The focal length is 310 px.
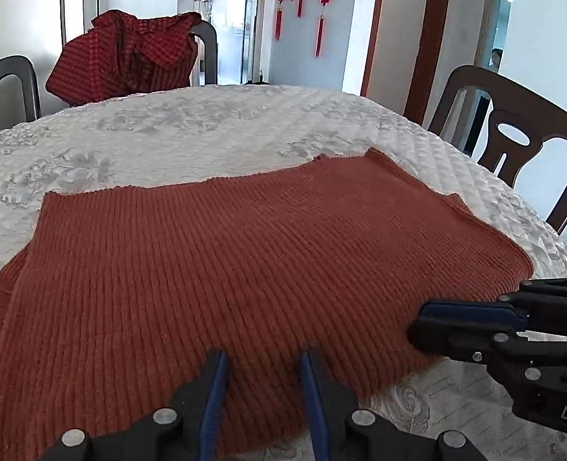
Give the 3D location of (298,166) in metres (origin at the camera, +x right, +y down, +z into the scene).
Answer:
(0.014, -0.058, 0.276)

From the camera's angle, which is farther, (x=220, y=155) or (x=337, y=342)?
(x=220, y=155)

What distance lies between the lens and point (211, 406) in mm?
77

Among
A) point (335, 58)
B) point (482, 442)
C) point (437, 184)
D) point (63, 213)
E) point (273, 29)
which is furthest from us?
point (273, 29)

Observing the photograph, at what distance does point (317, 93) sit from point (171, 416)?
663mm

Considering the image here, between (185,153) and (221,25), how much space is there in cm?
390.5

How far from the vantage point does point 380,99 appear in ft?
8.403

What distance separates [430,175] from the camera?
0.341 meters

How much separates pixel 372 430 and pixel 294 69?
10.666 ft

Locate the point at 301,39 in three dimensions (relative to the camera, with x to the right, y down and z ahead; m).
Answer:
(0.201, -1.856, 2.579)

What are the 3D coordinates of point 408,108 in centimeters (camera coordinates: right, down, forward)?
(127.0, -127.5, 281.0)

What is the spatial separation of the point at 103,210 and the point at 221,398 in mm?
157

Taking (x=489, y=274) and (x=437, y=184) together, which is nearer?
(x=489, y=274)

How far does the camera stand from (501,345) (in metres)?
0.097

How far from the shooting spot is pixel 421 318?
0.444 feet

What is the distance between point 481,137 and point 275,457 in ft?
5.475

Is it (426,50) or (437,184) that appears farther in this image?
(426,50)

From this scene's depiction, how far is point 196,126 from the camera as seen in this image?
37.7 centimetres

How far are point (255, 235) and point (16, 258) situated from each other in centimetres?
15.9

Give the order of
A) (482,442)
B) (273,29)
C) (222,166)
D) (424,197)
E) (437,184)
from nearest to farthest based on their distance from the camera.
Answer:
1. (482,442)
2. (424,197)
3. (222,166)
4. (437,184)
5. (273,29)

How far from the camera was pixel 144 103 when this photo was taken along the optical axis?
47.8cm

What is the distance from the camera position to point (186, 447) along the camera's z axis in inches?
2.34

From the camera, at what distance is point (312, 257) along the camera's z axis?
16.1cm
